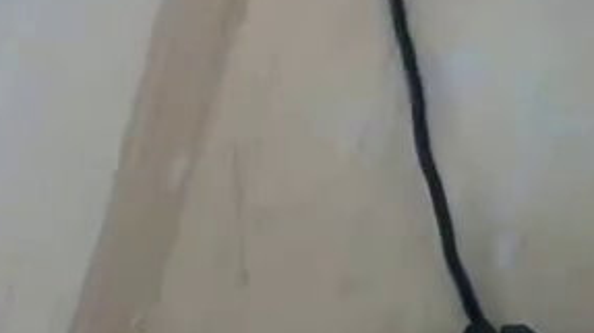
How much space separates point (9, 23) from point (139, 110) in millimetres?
32

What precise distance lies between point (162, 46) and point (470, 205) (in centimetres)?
6.4

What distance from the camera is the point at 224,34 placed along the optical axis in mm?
130

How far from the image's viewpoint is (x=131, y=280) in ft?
0.414

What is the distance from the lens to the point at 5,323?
0.132 metres

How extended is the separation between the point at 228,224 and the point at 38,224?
3.7 centimetres

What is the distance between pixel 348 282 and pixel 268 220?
18 mm

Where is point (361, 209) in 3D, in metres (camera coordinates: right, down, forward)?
(0.011, 0.008, 0.117)

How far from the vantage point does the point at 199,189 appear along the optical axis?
0.126 meters

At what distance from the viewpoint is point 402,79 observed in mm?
119

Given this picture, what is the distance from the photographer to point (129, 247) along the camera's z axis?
0.418 feet

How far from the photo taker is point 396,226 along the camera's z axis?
0.114 metres

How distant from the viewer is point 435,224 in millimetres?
113

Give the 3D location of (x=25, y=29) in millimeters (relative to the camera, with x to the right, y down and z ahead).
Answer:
(-50, -25, 142)

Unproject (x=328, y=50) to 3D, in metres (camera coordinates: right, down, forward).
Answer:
(0.006, -0.020, 0.124)

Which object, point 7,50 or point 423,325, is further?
point 7,50

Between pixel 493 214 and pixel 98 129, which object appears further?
pixel 98 129

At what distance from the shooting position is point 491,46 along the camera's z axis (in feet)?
0.380

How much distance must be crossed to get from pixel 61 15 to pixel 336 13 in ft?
0.174

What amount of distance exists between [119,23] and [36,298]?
53mm

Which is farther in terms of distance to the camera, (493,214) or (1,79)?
(1,79)
